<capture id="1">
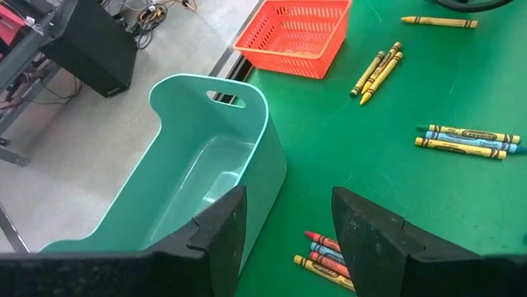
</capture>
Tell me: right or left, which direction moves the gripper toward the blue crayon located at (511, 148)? Right.
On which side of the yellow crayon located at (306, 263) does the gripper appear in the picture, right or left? Left.
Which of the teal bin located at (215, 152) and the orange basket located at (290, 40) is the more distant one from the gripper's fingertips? The orange basket.
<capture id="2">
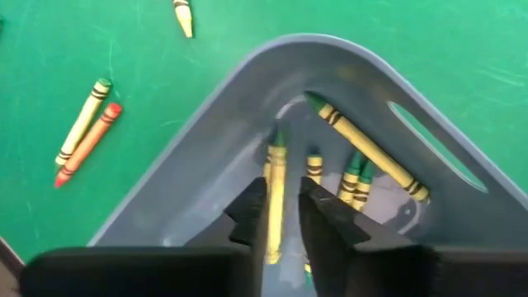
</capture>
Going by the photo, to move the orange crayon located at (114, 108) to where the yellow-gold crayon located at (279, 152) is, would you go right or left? Right.
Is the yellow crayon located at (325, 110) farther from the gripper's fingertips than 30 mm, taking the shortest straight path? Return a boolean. True
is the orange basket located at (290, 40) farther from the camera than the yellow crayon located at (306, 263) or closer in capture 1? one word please Farther.
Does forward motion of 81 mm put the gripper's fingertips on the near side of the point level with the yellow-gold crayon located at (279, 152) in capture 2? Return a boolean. False
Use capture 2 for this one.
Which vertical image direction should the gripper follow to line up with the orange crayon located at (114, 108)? Up.
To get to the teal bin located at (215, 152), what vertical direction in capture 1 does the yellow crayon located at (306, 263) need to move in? Up.
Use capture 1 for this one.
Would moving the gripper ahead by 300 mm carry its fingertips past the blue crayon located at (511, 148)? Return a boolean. True
